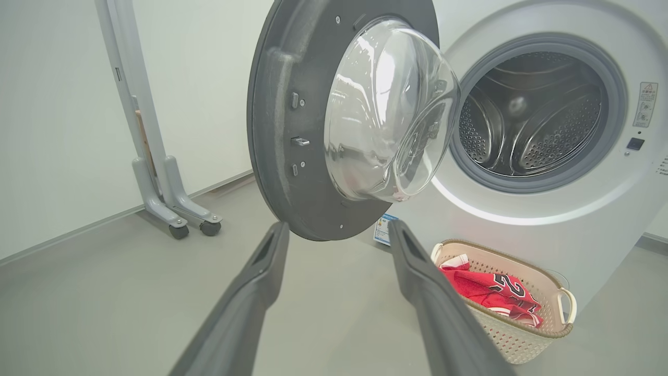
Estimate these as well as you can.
[request] Compared with point 601,161, is point 594,339 farther from the camera? (yes/no)
[reply] Yes.
[request] Compared with point 64,355, is point 496,96 farther from the camera? (yes/no)
[reply] Yes.
[request] So how far away from us is point 553,327 in this picture in centimeters?
[reply] 52.8 cm.
[request] Camera-to-point 570,224 range in centimeters?
[reply] 59.3 cm.
[request] How far into the scene is point 215,260, counting from the camera in centimeters?
[reply] 66.3 cm.
[request] distance from point 215,260 to point 594,339 in centimeters?
[reply] 105.6 cm.
[request] How far from point 553,327 is point 64,355 in centimeters?
[reply] 94.6 cm.
